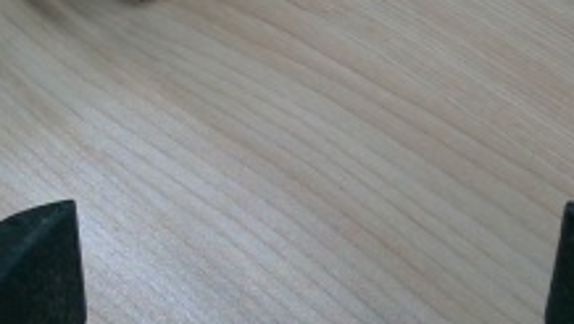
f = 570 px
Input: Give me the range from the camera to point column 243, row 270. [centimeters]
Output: 13.9 centimeters
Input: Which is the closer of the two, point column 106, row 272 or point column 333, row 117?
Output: Point column 106, row 272
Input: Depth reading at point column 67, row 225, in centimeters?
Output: 8.7 centimeters
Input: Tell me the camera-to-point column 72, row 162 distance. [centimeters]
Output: 15.3 centimeters
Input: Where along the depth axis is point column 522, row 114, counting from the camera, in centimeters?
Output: 17.7 centimeters
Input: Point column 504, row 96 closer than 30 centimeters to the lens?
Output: Yes
